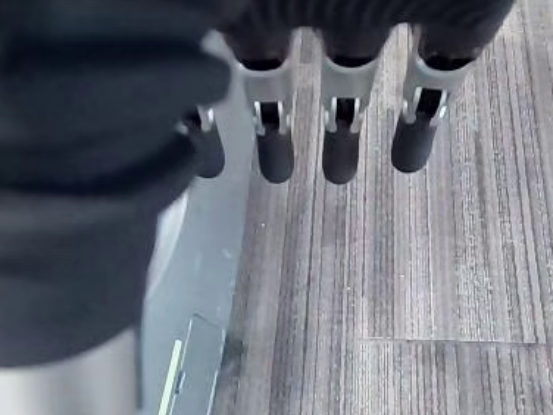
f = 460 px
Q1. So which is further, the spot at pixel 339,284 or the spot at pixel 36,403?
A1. The spot at pixel 339,284 is deeper.

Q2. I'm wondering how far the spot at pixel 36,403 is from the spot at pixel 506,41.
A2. It's about 0.730 m.

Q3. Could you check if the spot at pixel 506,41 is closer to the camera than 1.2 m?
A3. Yep

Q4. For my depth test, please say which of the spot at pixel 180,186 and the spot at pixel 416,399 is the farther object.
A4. The spot at pixel 416,399 is more distant.

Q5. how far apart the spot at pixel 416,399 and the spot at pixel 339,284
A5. Straight line: 0.159 m.

